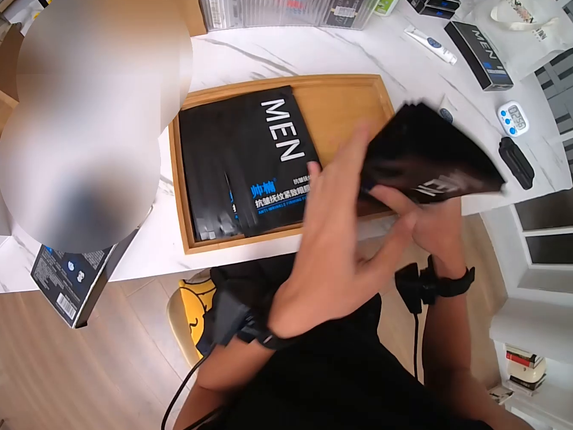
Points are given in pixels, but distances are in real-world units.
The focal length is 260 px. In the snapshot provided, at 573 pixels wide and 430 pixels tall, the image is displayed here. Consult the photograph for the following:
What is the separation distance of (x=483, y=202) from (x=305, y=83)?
1.085 ft

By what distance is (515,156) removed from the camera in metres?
0.34

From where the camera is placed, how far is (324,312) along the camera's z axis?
20.9cm

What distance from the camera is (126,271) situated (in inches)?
10.75

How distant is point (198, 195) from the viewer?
0.27 metres

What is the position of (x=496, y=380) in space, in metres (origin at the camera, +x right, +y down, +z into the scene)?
(1.328, 1.017, 0.994)

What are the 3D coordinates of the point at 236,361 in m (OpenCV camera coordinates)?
(-0.059, 0.172, 0.273)

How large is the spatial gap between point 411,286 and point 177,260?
277 mm

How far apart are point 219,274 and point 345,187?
429 millimetres

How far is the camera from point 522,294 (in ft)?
3.72

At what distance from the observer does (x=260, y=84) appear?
0.29 metres

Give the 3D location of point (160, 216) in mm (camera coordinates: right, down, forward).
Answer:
(-148, 1, 284)

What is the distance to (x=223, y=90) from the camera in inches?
11.18

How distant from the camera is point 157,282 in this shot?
3.432 ft

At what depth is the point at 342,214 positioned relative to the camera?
7.53 inches

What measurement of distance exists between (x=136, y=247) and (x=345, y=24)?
436 millimetres
